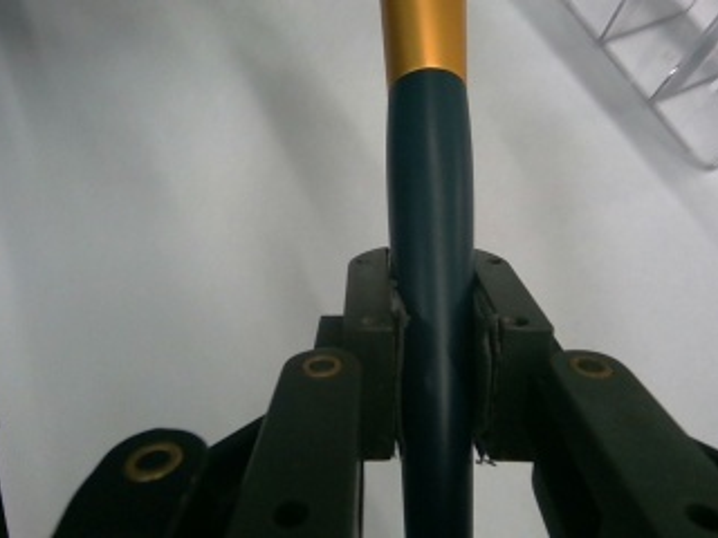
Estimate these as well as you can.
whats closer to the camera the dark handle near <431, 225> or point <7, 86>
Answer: the dark handle near <431, 225>
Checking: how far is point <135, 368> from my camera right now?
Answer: 0.184 m
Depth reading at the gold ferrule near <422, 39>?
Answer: 0.092 m
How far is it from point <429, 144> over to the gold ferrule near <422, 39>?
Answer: 0.021 m
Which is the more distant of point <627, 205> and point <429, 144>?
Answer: point <627, 205>
